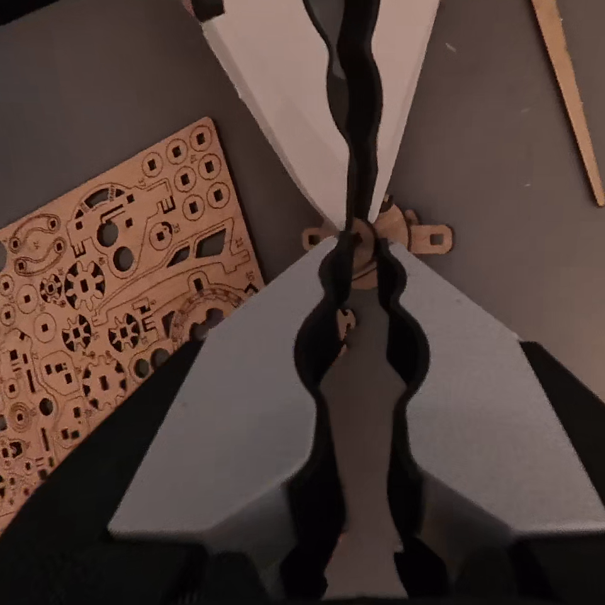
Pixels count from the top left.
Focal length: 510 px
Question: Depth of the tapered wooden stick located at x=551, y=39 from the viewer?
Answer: Its depth is about 5.7 inches.

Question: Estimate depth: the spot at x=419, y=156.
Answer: It's 6.6 inches away.

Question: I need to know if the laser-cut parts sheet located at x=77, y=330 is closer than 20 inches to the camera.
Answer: Yes

